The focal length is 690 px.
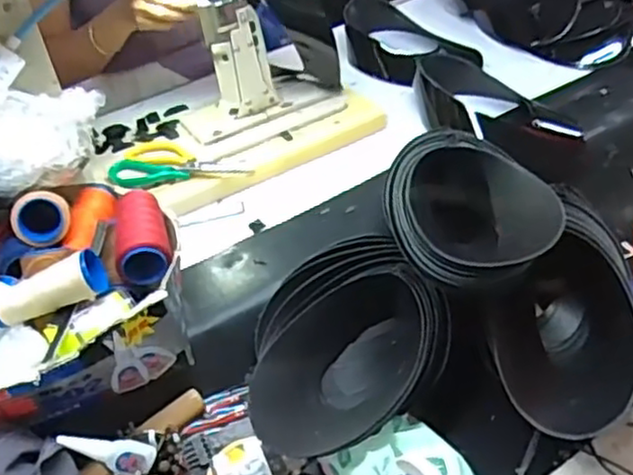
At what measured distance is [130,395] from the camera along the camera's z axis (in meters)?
0.666

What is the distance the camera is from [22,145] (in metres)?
0.664

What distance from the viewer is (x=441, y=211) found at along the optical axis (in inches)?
31.53

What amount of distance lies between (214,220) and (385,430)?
0.355 m

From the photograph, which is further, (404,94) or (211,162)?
(404,94)

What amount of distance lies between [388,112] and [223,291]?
0.391 m

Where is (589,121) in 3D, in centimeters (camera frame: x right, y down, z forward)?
(37.1, -15.7, 95.7)

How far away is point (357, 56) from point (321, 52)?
163 millimetres

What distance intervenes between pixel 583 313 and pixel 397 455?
290 millimetres

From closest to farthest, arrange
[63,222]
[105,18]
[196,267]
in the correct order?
[63,222] → [196,267] → [105,18]

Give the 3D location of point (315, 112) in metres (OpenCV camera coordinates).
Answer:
(-0.002, -0.175, 0.977)

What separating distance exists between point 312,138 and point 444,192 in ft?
0.699

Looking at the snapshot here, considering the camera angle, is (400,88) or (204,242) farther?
(400,88)

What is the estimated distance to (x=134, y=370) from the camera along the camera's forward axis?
2.157ft

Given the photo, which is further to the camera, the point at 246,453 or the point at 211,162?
the point at 211,162

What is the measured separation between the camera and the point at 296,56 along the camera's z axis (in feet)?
3.202

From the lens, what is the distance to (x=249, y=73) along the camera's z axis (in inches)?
37.59

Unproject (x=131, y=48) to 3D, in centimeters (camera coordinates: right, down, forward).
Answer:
(-32.5, -33.3, 121.1)

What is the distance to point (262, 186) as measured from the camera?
89.3cm

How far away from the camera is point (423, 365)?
65.6 centimetres

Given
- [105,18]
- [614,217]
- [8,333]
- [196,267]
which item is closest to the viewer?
[8,333]

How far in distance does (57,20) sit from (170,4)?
11.38 inches

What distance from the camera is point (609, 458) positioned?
0.651 m
